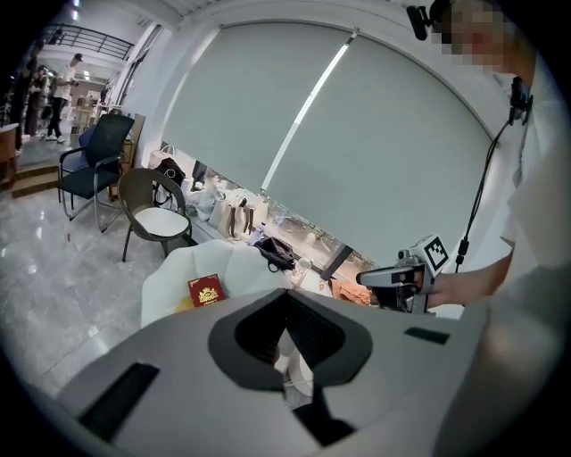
Camera-to-book @ x=206, y=292 range? Don't use digits.
Answer: Sixty-four centimetres
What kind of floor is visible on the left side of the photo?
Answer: Shiny grey tiles
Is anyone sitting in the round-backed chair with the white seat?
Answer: No, that chair is empty.
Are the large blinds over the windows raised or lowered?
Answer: The blinds are mostly lowered.
